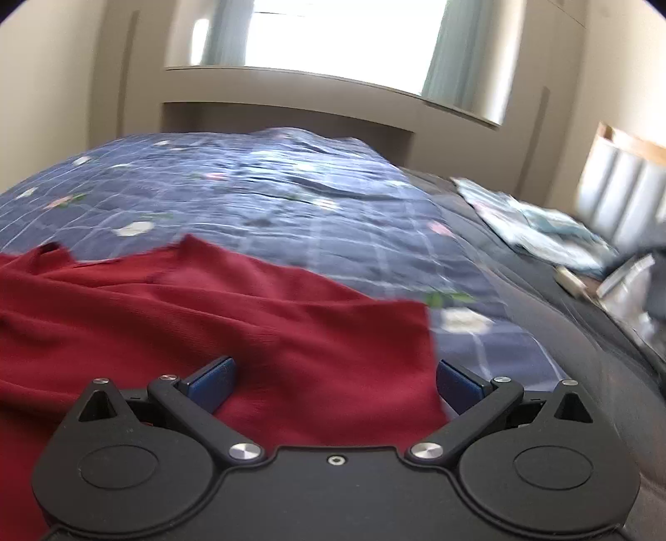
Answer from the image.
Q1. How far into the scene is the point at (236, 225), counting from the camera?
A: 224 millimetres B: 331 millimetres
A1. B: 331 millimetres

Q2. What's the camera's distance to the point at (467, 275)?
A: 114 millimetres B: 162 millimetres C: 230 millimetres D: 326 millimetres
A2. D: 326 millimetres

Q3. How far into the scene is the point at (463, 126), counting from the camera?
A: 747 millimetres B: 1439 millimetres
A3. B: 1439 millimetres

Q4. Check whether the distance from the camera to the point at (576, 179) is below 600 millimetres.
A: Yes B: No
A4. B: No

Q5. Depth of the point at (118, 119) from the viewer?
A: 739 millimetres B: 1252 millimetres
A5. B: 1252 millimetres

